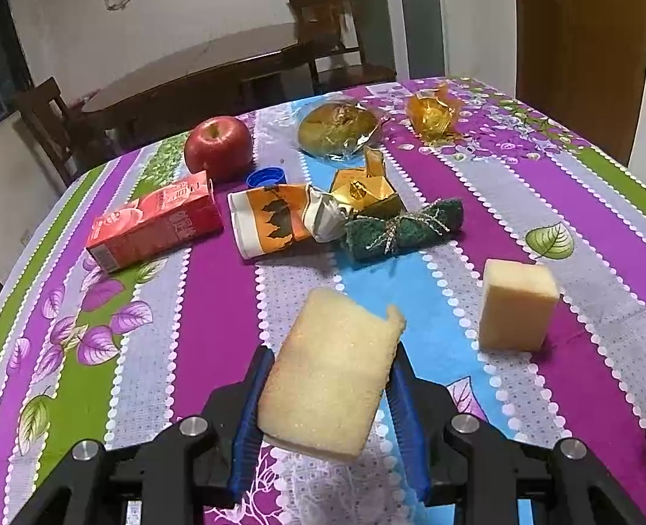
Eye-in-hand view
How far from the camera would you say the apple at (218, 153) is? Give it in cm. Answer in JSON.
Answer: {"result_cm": 36.7}
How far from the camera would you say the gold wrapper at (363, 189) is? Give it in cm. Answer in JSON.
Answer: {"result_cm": 27.0}
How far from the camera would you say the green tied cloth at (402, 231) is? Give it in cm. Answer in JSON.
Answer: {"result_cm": 25.6}
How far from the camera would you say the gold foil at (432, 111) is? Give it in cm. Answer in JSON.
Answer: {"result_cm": 38.5}
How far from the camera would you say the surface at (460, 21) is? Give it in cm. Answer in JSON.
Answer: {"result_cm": 201.8}
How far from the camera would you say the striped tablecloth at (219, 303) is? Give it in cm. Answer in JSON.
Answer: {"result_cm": 25.9}
